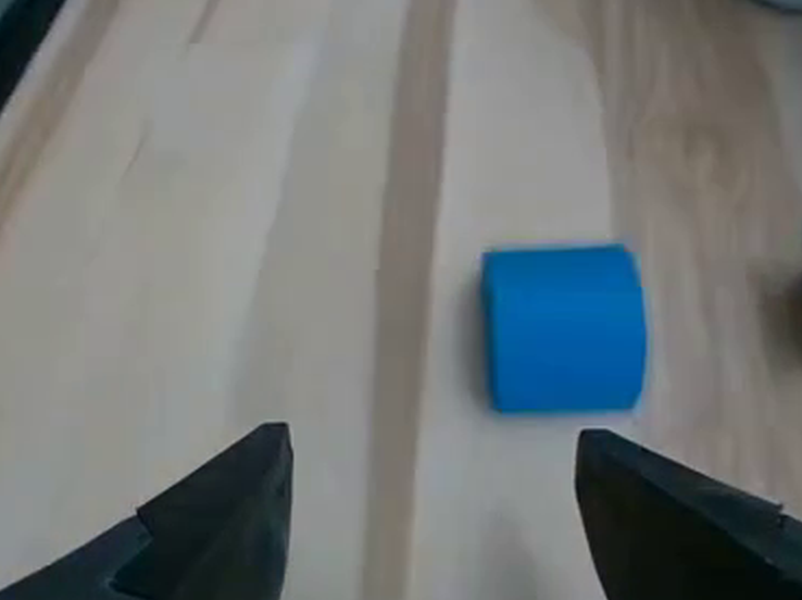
Prompt: Is the blue block located at <564, 294> too wide for the jaws at an opening of 2 centimeters?
Response: Yes

Prompt: Centring the blue block located at <564, 294> horizontally in the frame: does it need to travel right or left?
Response: Left

